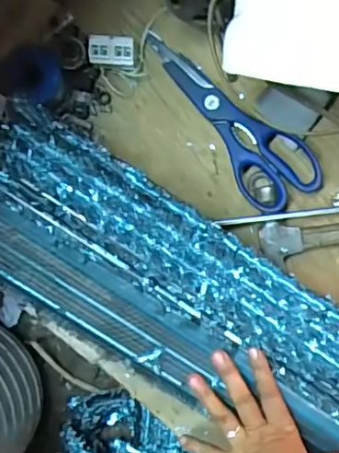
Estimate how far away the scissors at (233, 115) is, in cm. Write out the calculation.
Edges: (151, 32), (266, 213)
Real size across the line of sight ≈ 19.4 cm
Size in pixels = √((266 - 151)² + (213 - 32)²) = 214 px
Focal length ≈ 540 px
Distance from the camera = focal length × real size / size in pixels = 540 × 19.4 / 214 = 49.0 cm
